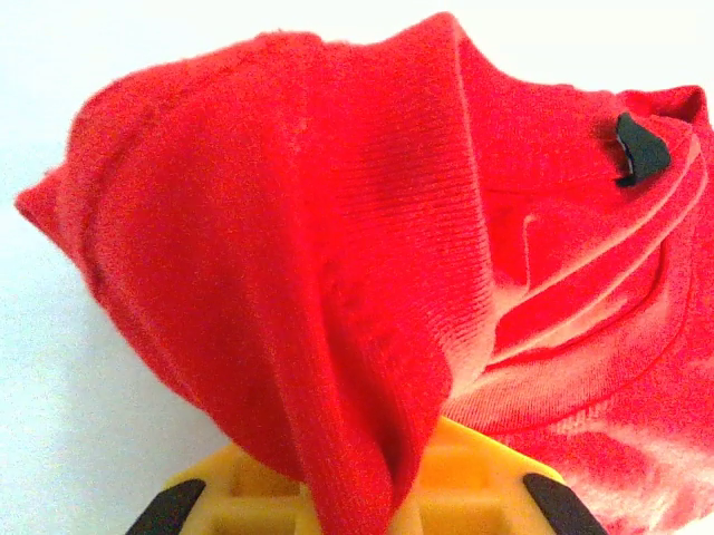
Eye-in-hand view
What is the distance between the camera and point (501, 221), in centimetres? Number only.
8.2

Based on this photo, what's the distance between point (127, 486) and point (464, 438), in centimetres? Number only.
9.9

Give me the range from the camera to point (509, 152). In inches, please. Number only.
3.4

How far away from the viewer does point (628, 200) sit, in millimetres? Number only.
100

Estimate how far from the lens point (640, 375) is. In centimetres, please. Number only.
12.4

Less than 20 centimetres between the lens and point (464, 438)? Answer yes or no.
Yes.

